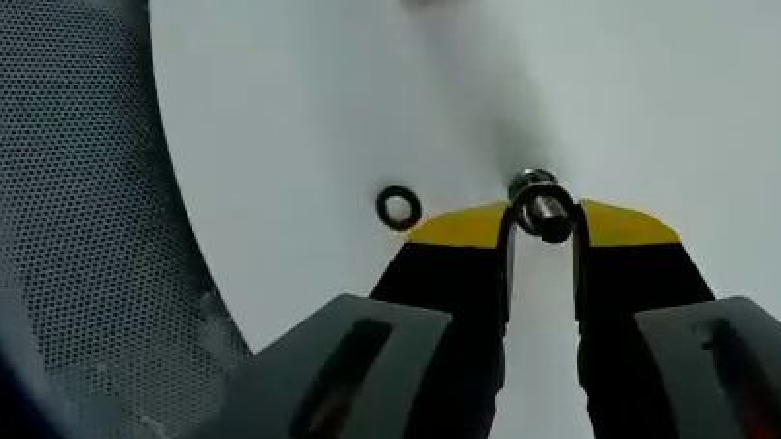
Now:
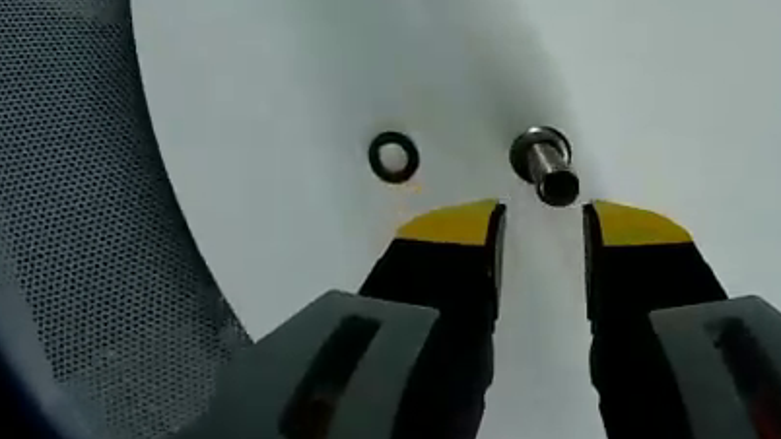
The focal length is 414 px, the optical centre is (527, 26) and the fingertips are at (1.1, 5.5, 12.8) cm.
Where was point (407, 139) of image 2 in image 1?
[412, 193]
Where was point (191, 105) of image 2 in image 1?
[206, 141]
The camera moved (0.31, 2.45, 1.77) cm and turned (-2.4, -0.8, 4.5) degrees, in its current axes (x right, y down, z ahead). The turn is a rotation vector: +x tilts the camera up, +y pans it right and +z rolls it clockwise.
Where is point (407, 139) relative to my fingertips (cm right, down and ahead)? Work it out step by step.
In image 1: (412, 193)
Lens distortion: too large to triangulate
Estimated depth ≈ 13.8 cm
Right of the camera ≈ -4.2 cm
Down from the camera ≈ 4.0 cm
Offset = (right, down, depth) - fingertips = (-4.2, 4.0, 13.8) - (1.1, 5.5, 12.8) = (-5.3, -1.5, 1.0) cm
Would the fingertips close on that exact spot? no
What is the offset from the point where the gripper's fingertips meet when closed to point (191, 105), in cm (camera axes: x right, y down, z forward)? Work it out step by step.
In image 1: (206, 141)
Lens distortion: too large to triangulate
Estimated depth ≈ 13.4 cm
Right of the camera ≈ -14.8 cm
Down from the camera ≈ 3.5 cm
Offset = (right, down, depth) - fingertips = (-14.8, 3.5, 13.4) - (1.1, 5.5, 12.8) = (-15.9, -2.0, 0.6) cm
Would the fingertips close on that exact spot? no
